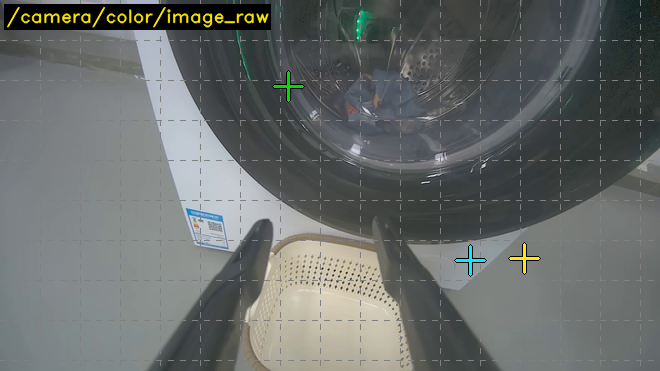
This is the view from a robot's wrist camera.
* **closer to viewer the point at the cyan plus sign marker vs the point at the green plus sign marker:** the point at the green plus sign marker
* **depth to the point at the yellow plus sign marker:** 67 cm
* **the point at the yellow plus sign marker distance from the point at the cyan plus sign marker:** 34 cm
